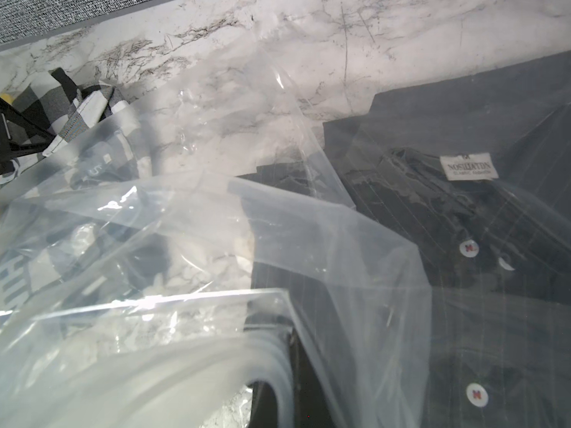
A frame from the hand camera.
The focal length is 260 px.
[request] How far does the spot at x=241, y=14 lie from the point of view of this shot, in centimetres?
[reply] 34.2 cm
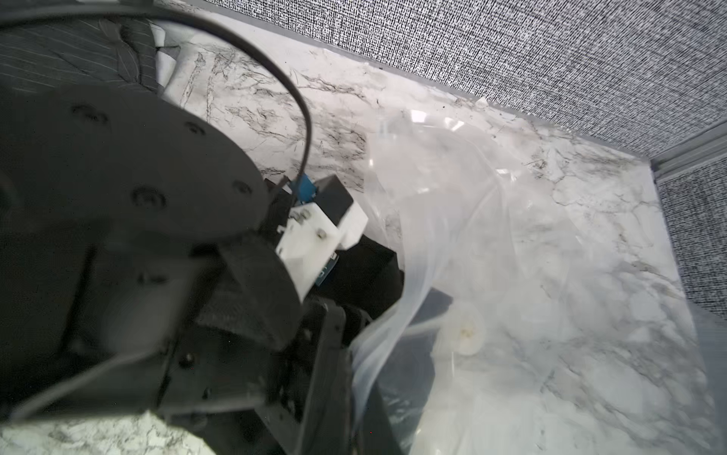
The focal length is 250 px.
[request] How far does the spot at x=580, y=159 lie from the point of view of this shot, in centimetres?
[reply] 44.2 cm
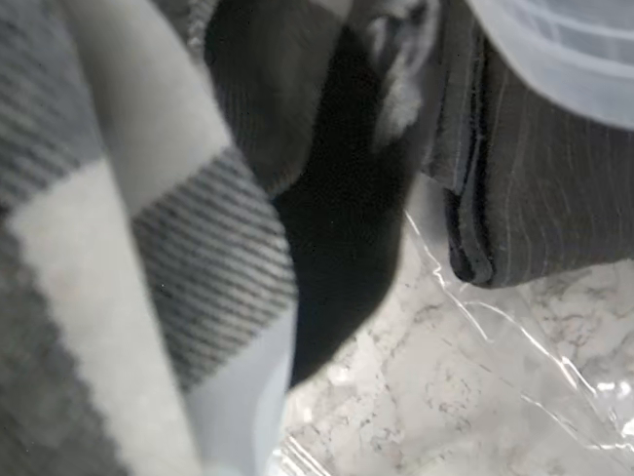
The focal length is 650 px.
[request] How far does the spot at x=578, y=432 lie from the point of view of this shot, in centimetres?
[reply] 39.7 cm
